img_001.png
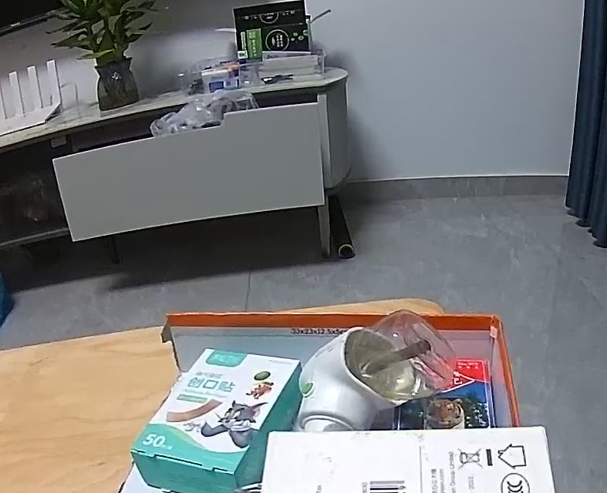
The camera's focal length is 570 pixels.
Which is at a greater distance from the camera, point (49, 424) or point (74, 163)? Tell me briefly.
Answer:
Point (74, 163).
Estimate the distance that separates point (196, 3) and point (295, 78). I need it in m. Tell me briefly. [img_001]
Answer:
~0.45 m
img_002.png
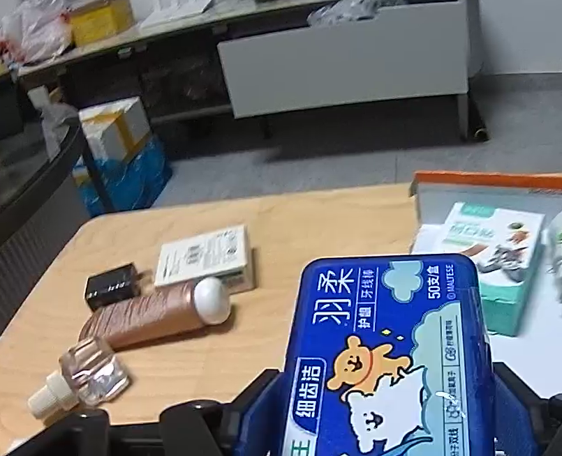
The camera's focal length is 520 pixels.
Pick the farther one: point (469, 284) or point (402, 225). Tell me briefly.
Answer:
Point (402, 225) is further.
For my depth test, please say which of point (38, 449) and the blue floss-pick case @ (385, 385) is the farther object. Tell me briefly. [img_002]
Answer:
That would be the blue floss-pick case @ (385, 385).
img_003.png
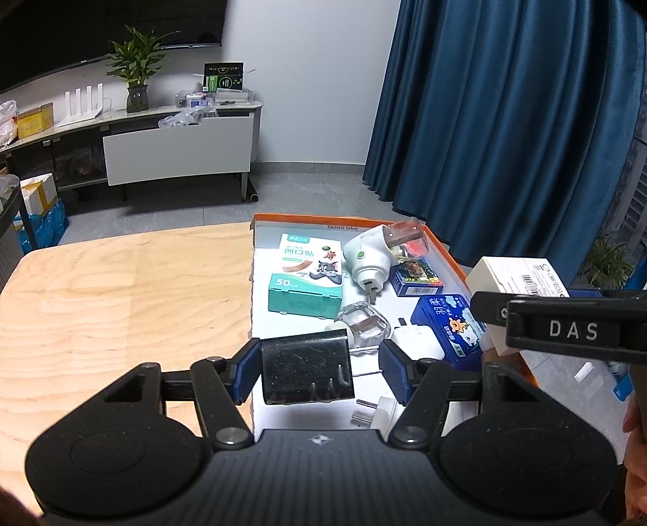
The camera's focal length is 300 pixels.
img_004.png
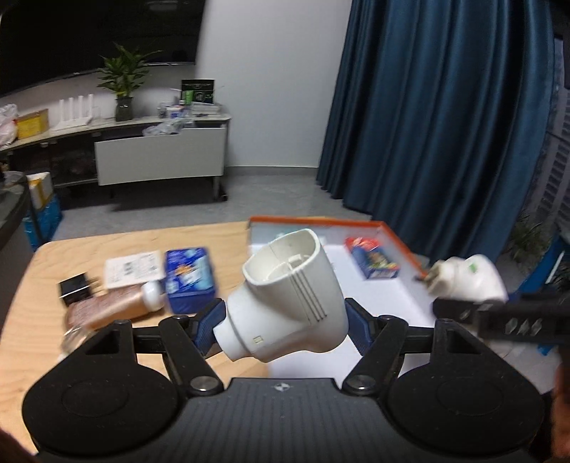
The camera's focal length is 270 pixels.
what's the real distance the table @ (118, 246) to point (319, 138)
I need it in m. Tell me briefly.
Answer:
That's roughly 1.69 m.
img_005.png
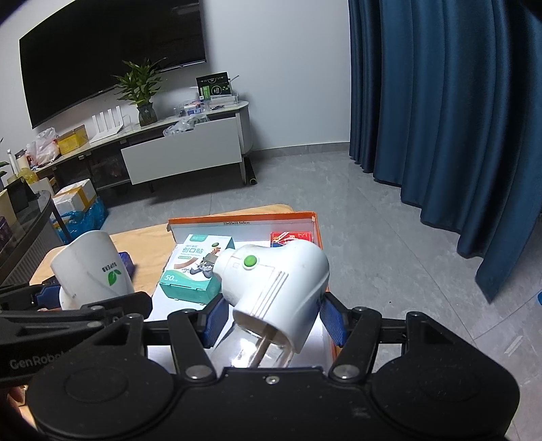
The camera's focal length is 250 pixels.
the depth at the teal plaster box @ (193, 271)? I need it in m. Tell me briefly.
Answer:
Looks like 0.30 m.
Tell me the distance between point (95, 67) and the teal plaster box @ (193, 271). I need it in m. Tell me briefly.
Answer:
~1.66 m
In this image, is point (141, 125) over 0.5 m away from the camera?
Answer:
yes
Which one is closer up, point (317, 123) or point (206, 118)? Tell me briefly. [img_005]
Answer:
I'd say point (206, 118).
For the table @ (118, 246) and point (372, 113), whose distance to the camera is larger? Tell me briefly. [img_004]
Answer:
Point (372, 113).
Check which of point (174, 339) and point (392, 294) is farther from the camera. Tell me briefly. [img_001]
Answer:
Point (392, 294) is farther.
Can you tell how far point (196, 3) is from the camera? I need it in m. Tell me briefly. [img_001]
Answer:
The depth is 1.54 m.
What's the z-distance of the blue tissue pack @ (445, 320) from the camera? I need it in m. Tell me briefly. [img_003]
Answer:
I'd estimate 0.27 m.
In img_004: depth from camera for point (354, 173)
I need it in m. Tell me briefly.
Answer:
Point (354, 173) sits about 1.47 m away.
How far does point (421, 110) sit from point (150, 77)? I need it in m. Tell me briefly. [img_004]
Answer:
Just about 1.46 m.
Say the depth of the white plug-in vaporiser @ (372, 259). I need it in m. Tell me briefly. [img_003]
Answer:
Somewhere near 0.32 m.
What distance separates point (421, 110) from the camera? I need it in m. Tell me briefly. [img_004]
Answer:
The camera is 1.02 m from point (421, 110).
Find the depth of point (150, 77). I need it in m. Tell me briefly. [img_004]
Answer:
1.16 m from the camera.
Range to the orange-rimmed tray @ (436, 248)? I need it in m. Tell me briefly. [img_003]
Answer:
I'd say 0.36 m.
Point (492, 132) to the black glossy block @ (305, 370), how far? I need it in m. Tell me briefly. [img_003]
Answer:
Straight line: 1.18 m.
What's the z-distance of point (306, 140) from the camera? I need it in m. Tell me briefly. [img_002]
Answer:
Maybe 1.58 m.
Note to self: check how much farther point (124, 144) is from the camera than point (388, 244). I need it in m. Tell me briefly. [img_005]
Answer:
Roughly 0.20 m farther from the camera.
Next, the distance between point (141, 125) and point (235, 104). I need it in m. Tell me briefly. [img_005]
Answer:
approx 0.55 m
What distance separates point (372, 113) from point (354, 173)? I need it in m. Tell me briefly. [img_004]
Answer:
Best guess: 0.37 m.
